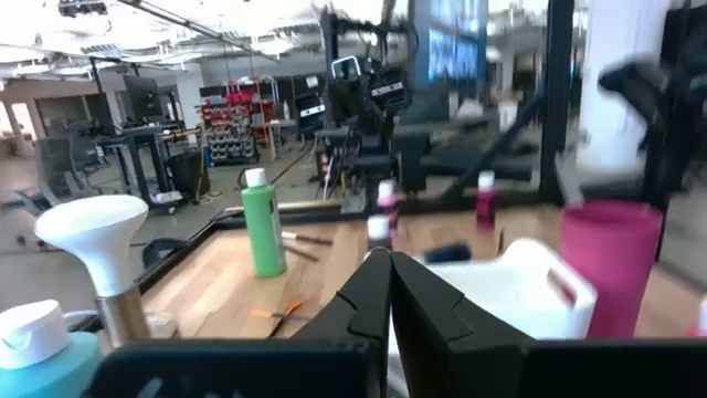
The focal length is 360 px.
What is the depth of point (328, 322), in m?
0.064
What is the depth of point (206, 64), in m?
3.475
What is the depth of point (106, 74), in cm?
342.1
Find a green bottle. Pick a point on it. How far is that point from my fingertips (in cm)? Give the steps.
Where the fingertips would meet: at (389, 264), depth ≈ 11.0 cm
Green bottle: at (256, 224), depth ≈ 45.3 cm
Forward = object depth - fingertip depth = 45.3 - 11.0 = 34.3 cm
Right of the fingertips ≈ -13.6 cm
Down from the fingertips ≈ 1.0 cm
Total distance = √(forward² + right² + down²) = √(34.3² + (-13.6)² + 1.0²) = 36.9 cm
